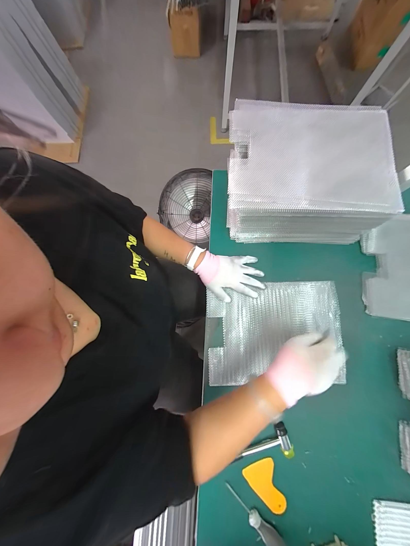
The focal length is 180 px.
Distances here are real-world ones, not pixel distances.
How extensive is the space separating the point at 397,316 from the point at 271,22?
2.460 metres

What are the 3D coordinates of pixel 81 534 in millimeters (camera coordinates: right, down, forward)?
(-110, 232, 158)

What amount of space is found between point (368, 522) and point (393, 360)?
1.096 feet

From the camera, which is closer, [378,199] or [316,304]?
[378,199]

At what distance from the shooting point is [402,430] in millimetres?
402

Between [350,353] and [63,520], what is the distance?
1.845 ft

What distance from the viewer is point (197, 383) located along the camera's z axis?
0.572m

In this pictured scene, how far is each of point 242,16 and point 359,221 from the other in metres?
2.566

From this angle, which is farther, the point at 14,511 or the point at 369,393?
the point at 369,393

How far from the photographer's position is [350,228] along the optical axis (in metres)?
0.431

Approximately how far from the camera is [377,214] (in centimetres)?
36.6

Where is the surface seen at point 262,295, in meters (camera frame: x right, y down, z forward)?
(0.153, 0.058, 0.477)

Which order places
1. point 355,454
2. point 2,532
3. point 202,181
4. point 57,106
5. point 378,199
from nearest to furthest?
point 2,532, point 378,199, point 355,454, point 202,181, point 57,106

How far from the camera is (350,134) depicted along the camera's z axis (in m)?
0.385

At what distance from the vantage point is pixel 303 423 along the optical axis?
418 mm

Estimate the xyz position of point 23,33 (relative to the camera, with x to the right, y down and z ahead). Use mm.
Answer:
(-1169, -1539, 1128)

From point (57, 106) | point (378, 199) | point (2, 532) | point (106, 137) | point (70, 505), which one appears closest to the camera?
point (2, 532)

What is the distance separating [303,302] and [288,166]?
0.331 metres

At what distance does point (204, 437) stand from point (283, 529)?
337mm

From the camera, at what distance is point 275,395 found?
30.1 centimetres

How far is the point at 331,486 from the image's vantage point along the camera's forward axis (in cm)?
39.3

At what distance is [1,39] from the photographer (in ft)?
3.499

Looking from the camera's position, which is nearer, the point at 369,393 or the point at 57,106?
the point at 369,393
